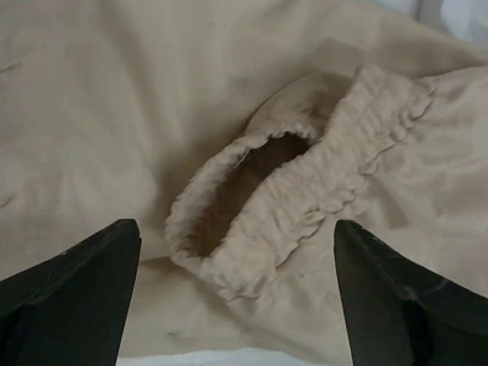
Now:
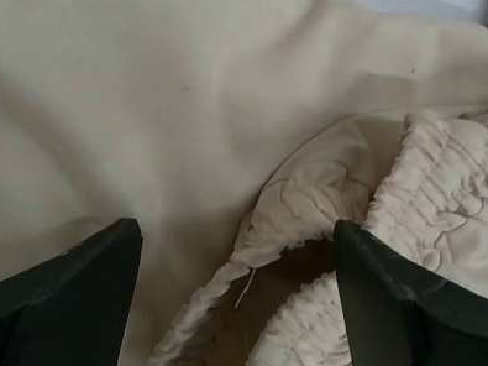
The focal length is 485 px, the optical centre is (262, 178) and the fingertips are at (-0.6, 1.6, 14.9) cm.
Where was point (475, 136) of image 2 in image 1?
[402, 83]
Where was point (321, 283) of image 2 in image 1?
[295, 163]
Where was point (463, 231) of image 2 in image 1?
[393, 151]
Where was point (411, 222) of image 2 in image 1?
[357, 135]
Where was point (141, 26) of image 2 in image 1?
out of view
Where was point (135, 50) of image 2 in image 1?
out of view
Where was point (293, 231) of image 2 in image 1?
[276, 128]
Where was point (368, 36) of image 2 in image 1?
[332, 14]
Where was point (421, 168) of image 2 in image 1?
[365, 98]
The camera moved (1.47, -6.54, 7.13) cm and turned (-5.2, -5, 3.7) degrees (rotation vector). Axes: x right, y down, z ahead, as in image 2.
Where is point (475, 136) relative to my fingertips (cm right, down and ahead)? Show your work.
Match in image 1: (402, 83)
Lens distortion: small
Without the rotation = (402, 83) rotated by (5.2, 5, -3.7) degrees = (445, 22)
Shift in y = 22 - 136 = -114 px
Pixels from centre = 22 - 178 = -156 px
Depth = (focal length * move down - pixels from centre * move ahead) / shift = (485 * (-6.54) - (-156) * 7.13) / (-114) = (-3171.9 - (-1112.28)) / (-114) = -2059.62 / (-114) = 18.1 cm
Right of the camera = (x - centre x) * depth / focal length = (475 - 262) * 18.1 / 485 = 7.9 cm
Down from the camera = (y - centre y) * depth / focal length = (136 - 178) * 18.1 / 485 = -1.6 cm
From the fingertips = (right, down, depth) - fingertips = (7.9, -1.6, 18.1) - (-0.6, 1.6, 14.9) = (8.5, -3.2, 3.2) cm
If I closed now, would that point be between the fingertips? no
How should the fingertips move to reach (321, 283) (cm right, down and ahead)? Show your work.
Match in image 1: (295, 163)
Lens distortion: small
Without the rotation = (295, 163) rotated by (5.2, 5, -3.7) degrees = (336, 115)
Shift in y = 115 - 283 = -168 px
Pixels from centre = 115 - 178 = -63 px
Depth = (focal length * move down - pixels from centre * move ahead) / shift = (485 * (-6.54) - (-63) * 7.13) / (-168) = (-3171.9 - (-449.19)) / (-168) = -2722.71 / (-168) = 16.2 cm
Right of the camera = (x - centre x) * depth / focal length = (321 - 262) * 16.2 / 485 = 2.0 cm
Down from the camera = (y - centre y) * depth / focal length = (283 - 178) * 16.2 / 485 = 3.5 cm
From the fingertips = (right, down, depth) - fingertips = (2.0, 3.5, 16.2) - (-0.6, 1.6, 14.9) = (2.6, 1.9, 1.3) cm
If I closed now, would that point be between the fingertips? no
